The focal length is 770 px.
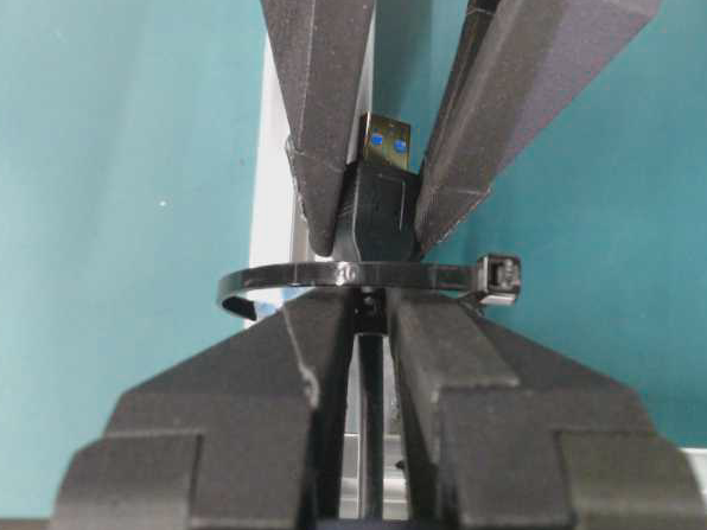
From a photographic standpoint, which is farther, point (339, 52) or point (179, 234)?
point (179, 234)

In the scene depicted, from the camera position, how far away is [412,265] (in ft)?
0.508

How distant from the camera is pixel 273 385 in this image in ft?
0.274

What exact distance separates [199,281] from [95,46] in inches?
3.27

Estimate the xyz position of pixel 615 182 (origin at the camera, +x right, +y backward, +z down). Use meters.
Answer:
(0.080, -0.234, -0.025)

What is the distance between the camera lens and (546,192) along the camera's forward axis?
23.2 centimetres

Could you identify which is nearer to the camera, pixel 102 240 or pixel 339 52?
pixel 339 52

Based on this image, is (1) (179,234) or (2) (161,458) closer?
(2) (161,458)

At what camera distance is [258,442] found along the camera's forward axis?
0.239 feet

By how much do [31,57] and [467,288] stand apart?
0.555ft

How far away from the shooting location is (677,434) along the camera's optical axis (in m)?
0.213

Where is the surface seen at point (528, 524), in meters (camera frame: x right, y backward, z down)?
(0.015, -0.066, 0.022)

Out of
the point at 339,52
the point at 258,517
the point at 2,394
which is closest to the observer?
the point at 258,517

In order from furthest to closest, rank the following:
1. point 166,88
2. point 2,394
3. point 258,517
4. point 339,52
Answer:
point 166,88 → point 2,394 → point 339,52 → point 258,517

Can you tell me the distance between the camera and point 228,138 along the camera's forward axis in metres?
0.231

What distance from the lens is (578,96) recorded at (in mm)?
242

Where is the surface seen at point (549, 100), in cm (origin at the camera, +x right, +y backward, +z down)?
(2.9, -11.3, -2.4)

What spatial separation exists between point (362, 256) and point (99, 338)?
0.325 feet

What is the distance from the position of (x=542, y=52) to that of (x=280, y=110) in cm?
11.0

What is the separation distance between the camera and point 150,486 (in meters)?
0.068

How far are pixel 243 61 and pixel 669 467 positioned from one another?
0.651 ft

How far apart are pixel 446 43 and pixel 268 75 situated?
0.067 m

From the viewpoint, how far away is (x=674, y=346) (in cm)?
22.0
